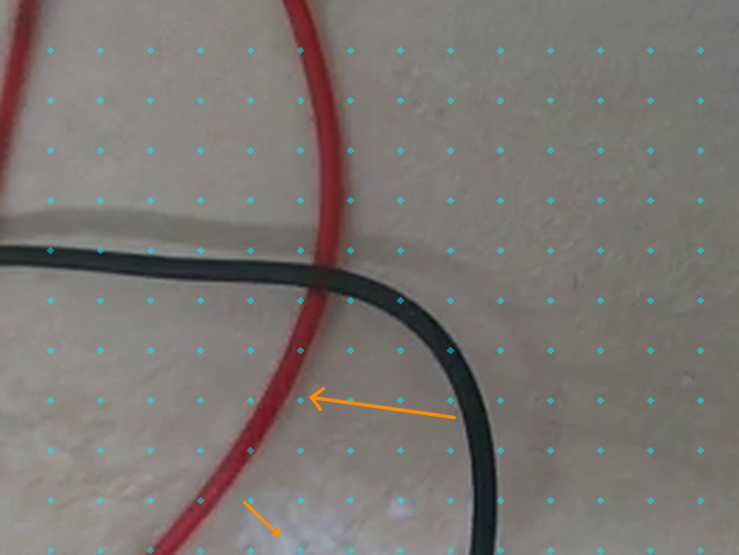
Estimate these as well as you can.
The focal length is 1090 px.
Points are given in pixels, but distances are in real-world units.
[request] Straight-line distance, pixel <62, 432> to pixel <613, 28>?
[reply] 10.0 centimeters
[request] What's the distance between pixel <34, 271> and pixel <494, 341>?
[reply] 7.3 centimeters
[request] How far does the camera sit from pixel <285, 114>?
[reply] 15.9 centimeters
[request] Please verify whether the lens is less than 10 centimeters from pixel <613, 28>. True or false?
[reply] false
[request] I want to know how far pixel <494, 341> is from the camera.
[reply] 15.1 centimeters
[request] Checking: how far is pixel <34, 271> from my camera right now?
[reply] 16.9 centimeters
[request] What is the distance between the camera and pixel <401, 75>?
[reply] 15.5 centimeters
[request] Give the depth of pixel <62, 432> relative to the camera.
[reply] 16.7 centimeters
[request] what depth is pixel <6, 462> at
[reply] 17.0 centimeters
